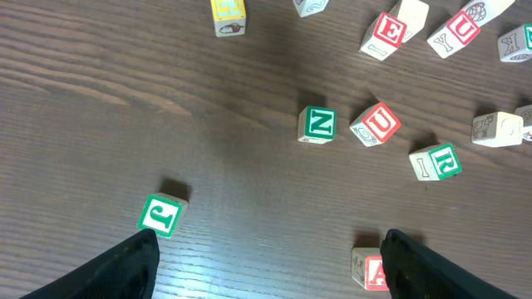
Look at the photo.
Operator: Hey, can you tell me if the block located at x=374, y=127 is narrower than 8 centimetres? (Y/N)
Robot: Y
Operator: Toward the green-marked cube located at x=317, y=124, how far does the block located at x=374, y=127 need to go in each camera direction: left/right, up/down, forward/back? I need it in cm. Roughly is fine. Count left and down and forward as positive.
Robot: [+6, +0, -1]
